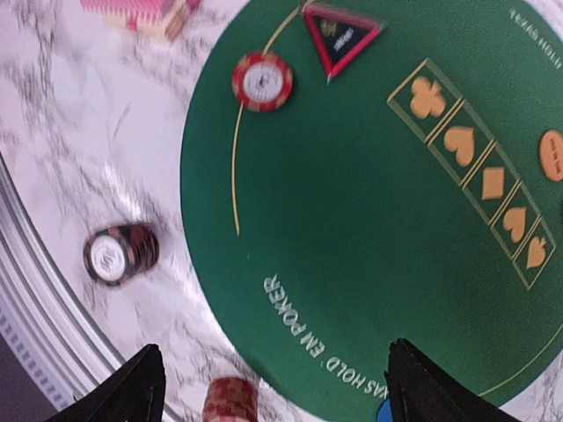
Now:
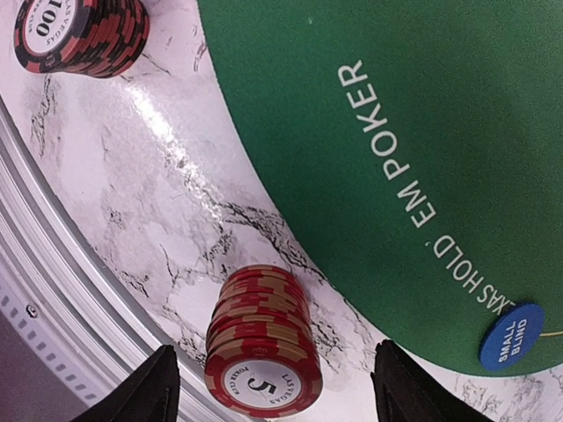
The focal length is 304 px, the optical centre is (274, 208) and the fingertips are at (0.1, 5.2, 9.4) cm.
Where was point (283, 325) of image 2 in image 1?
[239, 409]
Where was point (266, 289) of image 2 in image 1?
[231, 389]
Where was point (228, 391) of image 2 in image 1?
out of view
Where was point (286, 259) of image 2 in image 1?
[242, 374]
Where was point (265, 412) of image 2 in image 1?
out of view
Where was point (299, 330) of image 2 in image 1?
[247, 411]
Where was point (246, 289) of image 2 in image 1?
[221, 389]
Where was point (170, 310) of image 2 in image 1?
[178, 400]
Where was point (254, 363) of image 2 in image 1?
out of view
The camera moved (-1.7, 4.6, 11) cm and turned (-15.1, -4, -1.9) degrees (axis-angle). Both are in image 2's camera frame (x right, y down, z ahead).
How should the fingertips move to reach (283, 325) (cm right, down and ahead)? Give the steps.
Same point in image 1: (239, 409)
Lens distortion: too large to triangulate
Estimated depth ≈ 9.2 cm
Right of the camera ≈ 0.3 cm
Down from the camera ≈ 3.7 cm
From the fingertips = (right, down, depth) - fingertips = (0.3, 3.7, 9.2) - (0.1, 5.2, 9.4) = (0.2, -1.5, -0.2) cm
Between the fingers? maybe
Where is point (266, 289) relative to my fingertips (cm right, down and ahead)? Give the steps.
Same point in image 1: (231, 389)
Lens distortion: too large to triangulate
Estimated depth ≈ 10.9 cm
Right of the camera = (x - centre x) × depth / focal length = (266 - 274) × 10.9 / 304 = -0.3 cm
Down from the camera = (y - centre y) × depth / focal length = (289 - 208) × 10.9 / 304 = 2.9 cm
From the fingertips = (right, down, depth) - fingertips = (-0.3, 2.9, 10.9) - (0.1, 5.2, 9.4) = (-0.4, -2.3, 1.5) cm
Between the fingers? no
